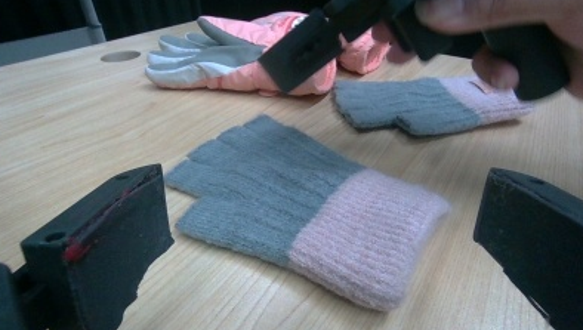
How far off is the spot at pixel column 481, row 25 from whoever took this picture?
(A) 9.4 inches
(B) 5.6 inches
B

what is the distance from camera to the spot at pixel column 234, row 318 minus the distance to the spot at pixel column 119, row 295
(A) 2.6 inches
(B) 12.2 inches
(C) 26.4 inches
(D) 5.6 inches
A

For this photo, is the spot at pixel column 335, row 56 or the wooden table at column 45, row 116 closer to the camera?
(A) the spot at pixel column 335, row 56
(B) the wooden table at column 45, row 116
A

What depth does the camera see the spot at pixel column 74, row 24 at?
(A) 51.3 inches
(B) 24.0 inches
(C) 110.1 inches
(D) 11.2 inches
A

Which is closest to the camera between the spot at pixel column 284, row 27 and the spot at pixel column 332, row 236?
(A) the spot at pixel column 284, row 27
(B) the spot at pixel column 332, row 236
B

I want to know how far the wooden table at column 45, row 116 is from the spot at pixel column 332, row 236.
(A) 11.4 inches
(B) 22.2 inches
A

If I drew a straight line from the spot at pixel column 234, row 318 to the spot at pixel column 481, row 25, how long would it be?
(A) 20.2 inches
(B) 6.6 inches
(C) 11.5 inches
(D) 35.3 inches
B

